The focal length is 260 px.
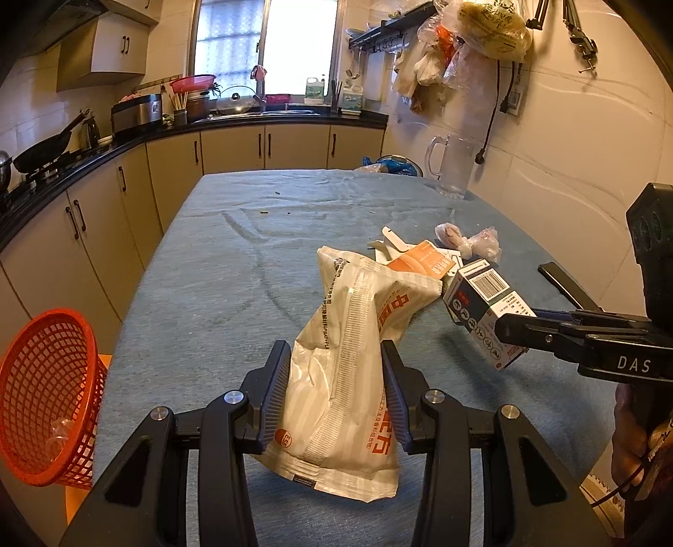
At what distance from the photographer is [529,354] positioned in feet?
0.68

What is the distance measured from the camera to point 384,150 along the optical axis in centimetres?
141.6

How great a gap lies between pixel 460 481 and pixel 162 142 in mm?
1649

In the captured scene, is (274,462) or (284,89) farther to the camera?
(284,89)

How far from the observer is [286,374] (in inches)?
4.09

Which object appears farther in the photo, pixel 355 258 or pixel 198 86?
pixel 198 86

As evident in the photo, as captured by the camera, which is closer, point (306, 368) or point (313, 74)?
point (306, 368)

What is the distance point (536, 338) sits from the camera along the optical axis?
113 mm

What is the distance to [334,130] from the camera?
1.30m

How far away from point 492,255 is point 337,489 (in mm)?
327

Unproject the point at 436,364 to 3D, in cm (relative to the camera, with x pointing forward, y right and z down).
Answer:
(19.5, 8.5, 7.0)

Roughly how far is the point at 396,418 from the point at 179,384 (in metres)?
0.16

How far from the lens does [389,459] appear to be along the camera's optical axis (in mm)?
84

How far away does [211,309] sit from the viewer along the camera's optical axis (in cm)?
21.4

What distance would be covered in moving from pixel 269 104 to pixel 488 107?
147.1 cm

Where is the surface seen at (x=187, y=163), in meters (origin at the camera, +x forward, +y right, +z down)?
(1.197, -0.842, -0.671)

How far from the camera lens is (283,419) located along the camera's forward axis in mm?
93
